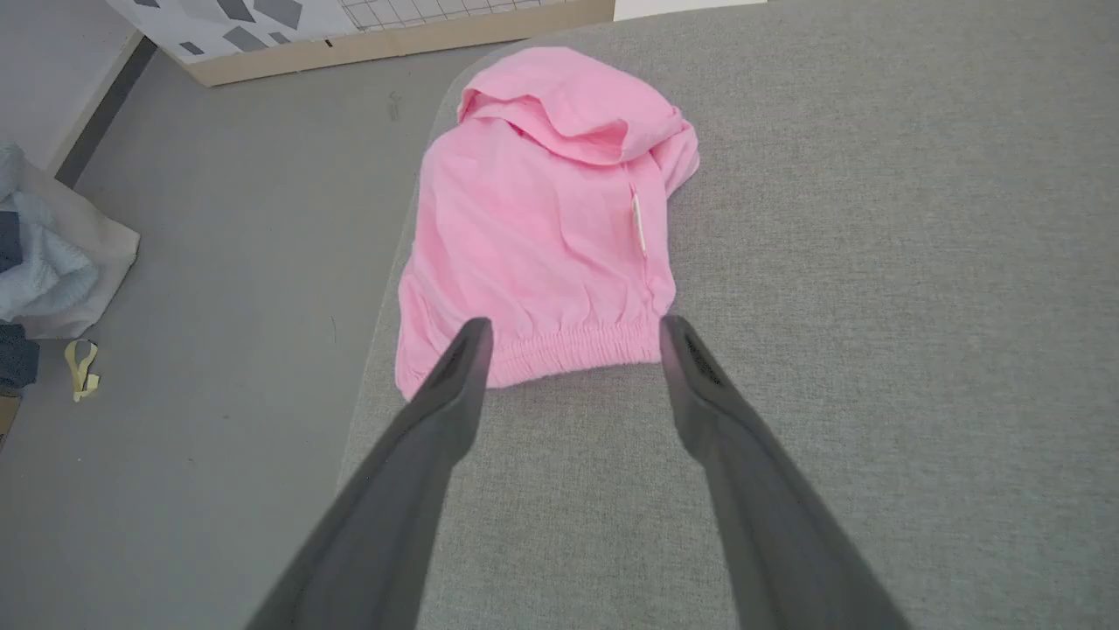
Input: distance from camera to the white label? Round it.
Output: Approx. 20 centimeters
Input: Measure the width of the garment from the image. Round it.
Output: Approx. 13 centimeters
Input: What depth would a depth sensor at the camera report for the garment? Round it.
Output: Approx. 20 centimeters
